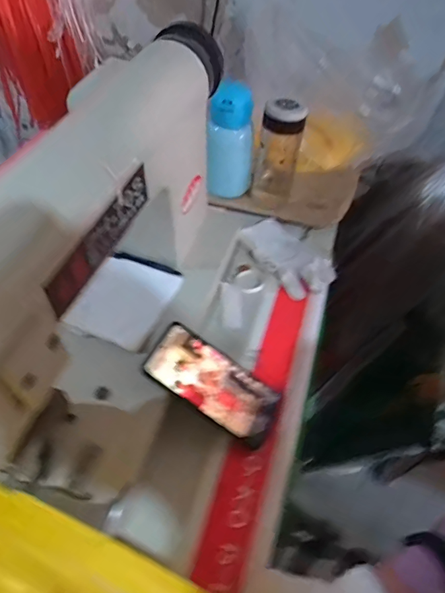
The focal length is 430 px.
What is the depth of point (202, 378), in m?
0.50
